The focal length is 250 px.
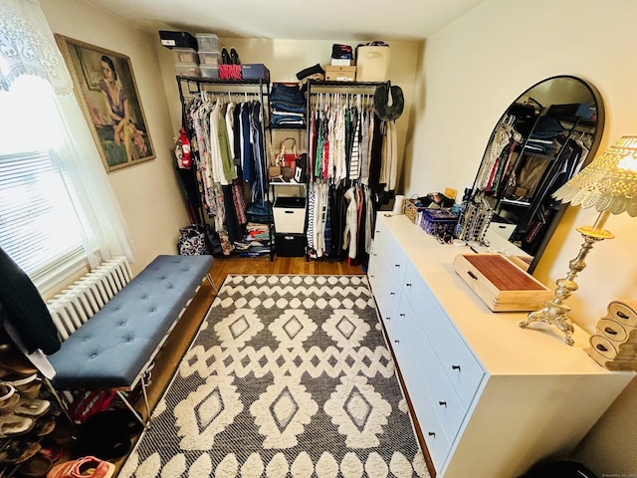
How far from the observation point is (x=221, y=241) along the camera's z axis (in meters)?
2.89

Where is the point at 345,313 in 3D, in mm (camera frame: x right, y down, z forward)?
(236, 638, 2150)

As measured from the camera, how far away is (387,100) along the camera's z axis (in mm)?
2219

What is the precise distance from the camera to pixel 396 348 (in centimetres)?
164

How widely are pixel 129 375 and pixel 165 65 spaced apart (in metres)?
2.79

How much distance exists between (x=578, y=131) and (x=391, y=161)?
4.95 feet

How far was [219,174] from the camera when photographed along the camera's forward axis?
247cm

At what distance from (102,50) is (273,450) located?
9.11ft

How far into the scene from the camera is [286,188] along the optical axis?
3004 millimetres

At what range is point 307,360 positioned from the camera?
1730 mm

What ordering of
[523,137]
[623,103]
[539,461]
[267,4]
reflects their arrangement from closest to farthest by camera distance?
[623,103] < [539,461] < [523,137] < [267,4]

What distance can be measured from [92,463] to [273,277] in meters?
1.71

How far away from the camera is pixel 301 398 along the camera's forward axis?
1.49 metres

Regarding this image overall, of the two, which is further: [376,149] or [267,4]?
[376,149]

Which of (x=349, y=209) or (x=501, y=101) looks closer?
(x=501, y=101)

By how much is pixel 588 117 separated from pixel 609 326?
788mm

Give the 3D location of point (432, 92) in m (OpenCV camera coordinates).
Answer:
(1.01, -1.30, 2.21)

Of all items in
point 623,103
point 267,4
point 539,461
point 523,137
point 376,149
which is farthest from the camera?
point 376,149

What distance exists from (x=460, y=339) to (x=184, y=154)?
2.71 m

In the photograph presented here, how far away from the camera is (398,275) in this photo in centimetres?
163

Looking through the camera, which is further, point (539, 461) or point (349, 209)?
point (349, 209)

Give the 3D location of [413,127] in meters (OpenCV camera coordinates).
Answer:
(0.98, -1.15, 2.59)

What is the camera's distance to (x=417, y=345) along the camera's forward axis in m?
1.32
